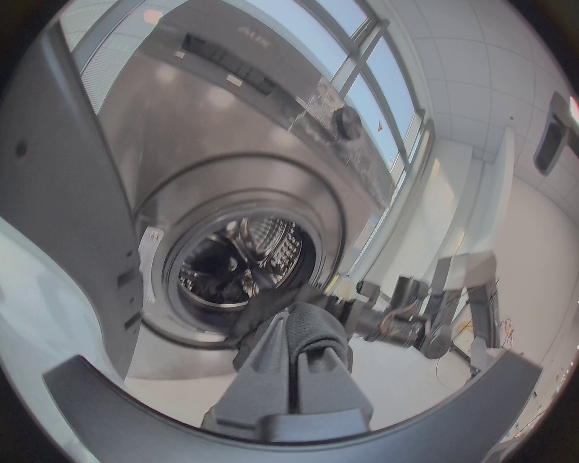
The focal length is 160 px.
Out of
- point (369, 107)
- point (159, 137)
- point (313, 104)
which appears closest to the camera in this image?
point (159, 137)

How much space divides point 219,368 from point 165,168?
21.94 inches

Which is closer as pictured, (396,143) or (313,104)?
(313,104)

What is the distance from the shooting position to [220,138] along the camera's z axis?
15.2 centimetres

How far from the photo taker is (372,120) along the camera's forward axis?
127.4 centimetres

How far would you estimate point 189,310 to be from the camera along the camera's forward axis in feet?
0.813

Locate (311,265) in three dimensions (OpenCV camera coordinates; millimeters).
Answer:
(53, 81, 368)

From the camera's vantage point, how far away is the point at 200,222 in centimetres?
18.7

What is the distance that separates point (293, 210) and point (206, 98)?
0.195m

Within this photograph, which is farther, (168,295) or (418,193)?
(418,193)

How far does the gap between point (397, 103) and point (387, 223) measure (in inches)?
60.60

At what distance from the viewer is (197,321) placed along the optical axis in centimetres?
25.4

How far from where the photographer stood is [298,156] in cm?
21.2

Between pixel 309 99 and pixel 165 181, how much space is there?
0.673 feet

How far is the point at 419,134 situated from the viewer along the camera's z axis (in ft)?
5.276

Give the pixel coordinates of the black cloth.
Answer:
[317, 331]

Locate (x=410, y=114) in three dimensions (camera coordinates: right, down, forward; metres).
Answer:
(1.664, -1.589, 1.481)

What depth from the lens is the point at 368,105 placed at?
1.159 meters
